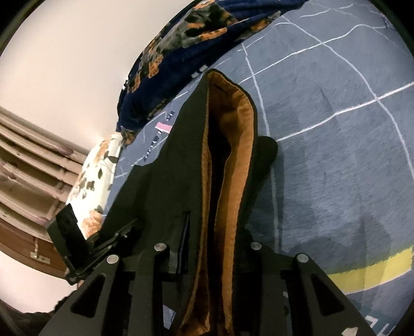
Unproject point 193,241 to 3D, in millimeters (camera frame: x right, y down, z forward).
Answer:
(-7, 36, 84)

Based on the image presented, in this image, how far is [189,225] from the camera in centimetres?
9.5

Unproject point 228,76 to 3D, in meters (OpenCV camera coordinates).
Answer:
(0.038, -0.176, 0.240)

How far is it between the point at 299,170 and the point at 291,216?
0.037 m

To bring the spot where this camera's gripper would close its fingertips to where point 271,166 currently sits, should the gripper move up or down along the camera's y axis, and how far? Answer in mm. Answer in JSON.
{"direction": "up", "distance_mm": 44}

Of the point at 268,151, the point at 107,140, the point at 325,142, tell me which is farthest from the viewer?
the point at 107,140

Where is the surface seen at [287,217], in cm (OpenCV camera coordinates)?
(6.2, 3.2, 10.9)

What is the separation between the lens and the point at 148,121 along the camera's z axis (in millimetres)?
492

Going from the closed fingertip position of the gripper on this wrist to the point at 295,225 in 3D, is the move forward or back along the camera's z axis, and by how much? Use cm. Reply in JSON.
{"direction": "back", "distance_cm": 2.7}

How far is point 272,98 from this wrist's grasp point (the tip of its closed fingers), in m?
0.147

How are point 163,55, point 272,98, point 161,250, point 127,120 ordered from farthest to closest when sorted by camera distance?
point 127,120 → point 163,55 → point 272,98 → point 161,250

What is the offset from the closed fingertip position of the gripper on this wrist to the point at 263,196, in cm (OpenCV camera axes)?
(4.8, -1.8, 0.1)

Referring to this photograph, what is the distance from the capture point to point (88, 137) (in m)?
0.838

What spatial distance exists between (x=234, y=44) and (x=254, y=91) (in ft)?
0.704

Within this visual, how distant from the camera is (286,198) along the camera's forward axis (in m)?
0.114

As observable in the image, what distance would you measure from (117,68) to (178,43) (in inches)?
14.85

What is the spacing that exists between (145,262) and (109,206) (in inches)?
22.75

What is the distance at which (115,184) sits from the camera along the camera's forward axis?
54.3 centimetres

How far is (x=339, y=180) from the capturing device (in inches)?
3.39

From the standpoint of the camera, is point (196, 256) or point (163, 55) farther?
point (163, 55)

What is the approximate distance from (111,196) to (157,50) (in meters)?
0.536

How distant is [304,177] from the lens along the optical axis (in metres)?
0.108

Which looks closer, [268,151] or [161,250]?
[161,250]

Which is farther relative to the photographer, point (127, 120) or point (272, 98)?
point (127, 120)

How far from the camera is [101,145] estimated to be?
0.772m

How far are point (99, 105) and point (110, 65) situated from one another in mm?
254

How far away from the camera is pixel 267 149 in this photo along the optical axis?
5.17 inches
